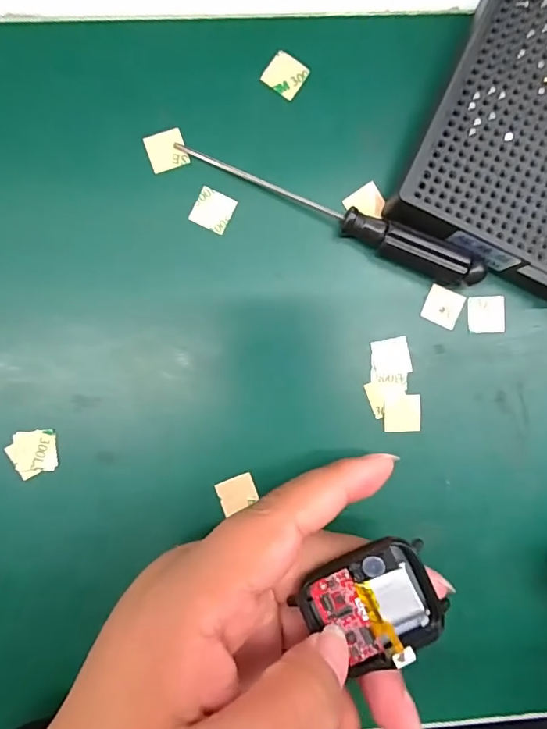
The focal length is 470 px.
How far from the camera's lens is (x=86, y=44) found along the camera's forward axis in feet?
0.63

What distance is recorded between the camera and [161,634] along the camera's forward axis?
5.16 inches

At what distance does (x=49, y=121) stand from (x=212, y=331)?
0.359 feet

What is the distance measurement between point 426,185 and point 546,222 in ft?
0.17

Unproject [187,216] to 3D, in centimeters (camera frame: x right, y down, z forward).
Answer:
(-3.5, -6.1, 19.4)

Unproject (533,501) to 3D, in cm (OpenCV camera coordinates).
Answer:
(11.0, 5.8, 20.0)

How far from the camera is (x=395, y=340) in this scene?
19.8cm

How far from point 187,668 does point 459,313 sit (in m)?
0.16

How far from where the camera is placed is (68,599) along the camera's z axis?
189 mm

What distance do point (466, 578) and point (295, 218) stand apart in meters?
0.17

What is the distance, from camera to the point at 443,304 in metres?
0.20

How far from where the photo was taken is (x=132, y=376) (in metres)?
0.19

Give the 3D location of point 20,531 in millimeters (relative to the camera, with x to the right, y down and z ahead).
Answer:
(-102, 68, 192)

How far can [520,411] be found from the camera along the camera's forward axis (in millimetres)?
201

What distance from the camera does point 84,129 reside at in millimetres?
194

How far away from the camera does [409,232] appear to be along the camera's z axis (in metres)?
0.19

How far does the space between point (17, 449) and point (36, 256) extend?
0.258 ft

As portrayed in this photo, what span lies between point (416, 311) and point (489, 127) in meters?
0.08
